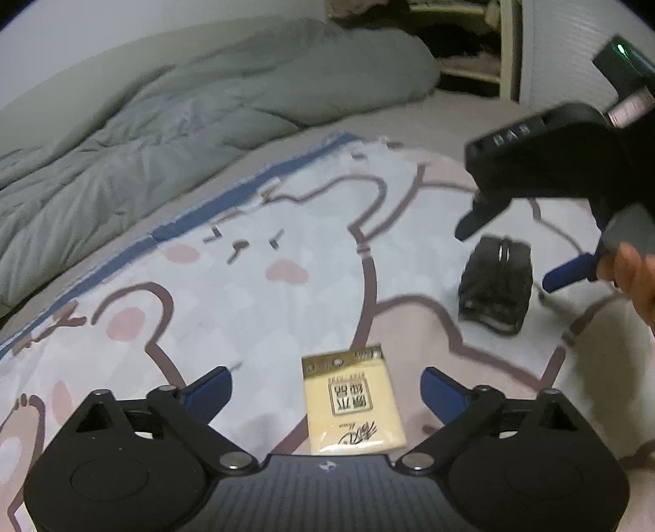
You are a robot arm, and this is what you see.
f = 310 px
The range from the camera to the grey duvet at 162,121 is 54.5 cm.
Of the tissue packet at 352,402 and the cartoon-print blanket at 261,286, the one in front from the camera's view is the tissue packet.
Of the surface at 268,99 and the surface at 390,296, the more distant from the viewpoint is the surface at 268,99.
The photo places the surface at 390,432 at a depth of 14.5 cm.
